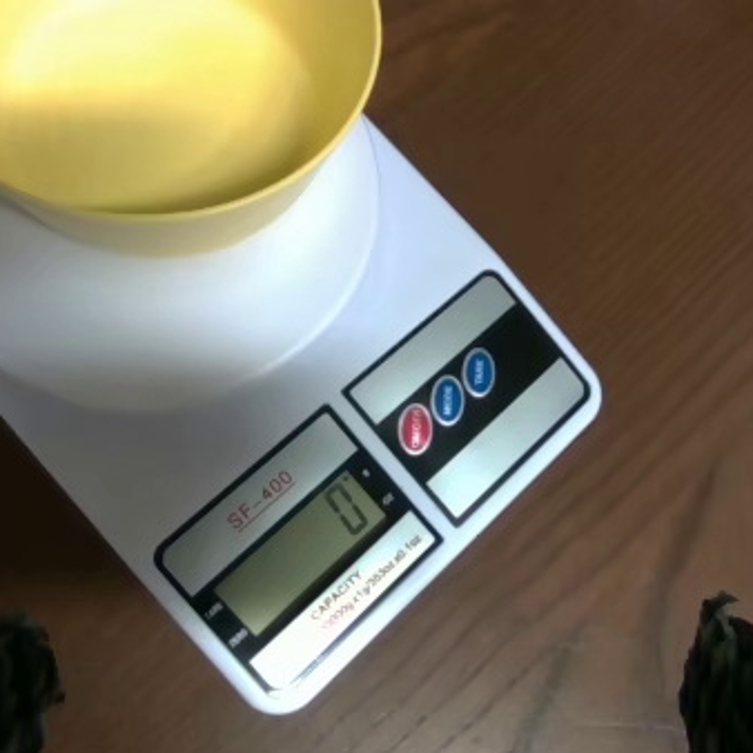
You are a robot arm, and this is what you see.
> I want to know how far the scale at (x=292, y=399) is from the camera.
About 21.8 centimetres.
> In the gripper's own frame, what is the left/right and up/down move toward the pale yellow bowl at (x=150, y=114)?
Left by 6.6 centimetres, then up by 5.5 centimetres.
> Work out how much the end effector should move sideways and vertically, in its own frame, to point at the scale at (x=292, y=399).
Left by 2.5 centimetres, then down by 2.3 centimetres.
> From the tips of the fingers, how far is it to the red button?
About 13.4 centimetres.
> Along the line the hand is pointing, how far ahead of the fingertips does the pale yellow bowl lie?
About 15.7 centimetres.
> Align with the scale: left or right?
Left.
